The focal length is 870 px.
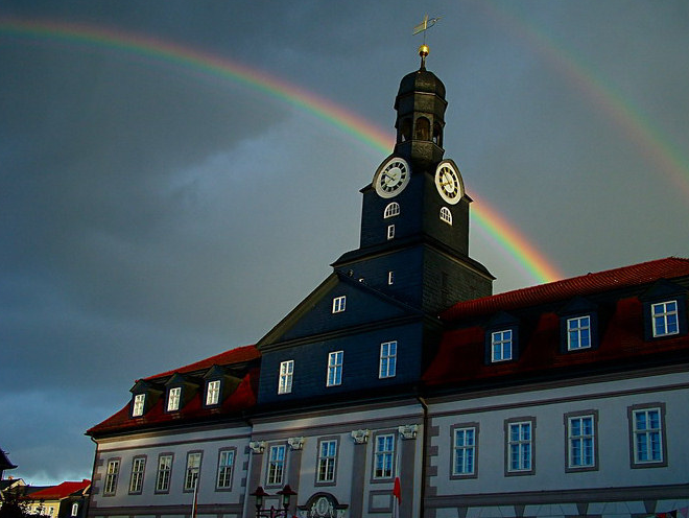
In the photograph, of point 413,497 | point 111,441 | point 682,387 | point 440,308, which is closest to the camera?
point 682,387

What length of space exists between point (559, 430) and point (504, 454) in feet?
8.18

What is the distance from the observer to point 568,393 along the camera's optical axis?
109ft

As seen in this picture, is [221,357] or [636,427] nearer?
[636,427]

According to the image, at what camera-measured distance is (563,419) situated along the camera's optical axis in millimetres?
33095

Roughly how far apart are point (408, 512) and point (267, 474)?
8.88 m

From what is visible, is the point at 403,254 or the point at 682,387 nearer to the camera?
the point at 682,387

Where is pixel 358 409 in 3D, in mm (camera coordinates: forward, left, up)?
(39720, -649, -6911)

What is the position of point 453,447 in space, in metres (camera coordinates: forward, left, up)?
(36.04, -4.55, -7.85)

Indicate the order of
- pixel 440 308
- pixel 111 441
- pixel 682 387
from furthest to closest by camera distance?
pixel 111 441
pixel 440 308
pixel 682 387

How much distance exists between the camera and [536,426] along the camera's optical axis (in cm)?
3375

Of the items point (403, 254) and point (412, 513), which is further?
point (403, 254)

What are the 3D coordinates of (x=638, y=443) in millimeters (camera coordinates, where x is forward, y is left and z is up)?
(30971, -10573, -6630)

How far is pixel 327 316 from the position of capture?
142 feet

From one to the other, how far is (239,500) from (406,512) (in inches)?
414

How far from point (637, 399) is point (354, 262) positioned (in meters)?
18.0

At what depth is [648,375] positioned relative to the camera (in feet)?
103

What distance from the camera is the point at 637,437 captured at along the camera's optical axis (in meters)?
31.0

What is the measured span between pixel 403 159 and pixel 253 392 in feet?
49.2

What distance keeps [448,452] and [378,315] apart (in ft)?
26.0

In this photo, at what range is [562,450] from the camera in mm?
32672

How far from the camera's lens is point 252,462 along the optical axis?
141ft

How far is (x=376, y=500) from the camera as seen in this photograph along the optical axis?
37.3m
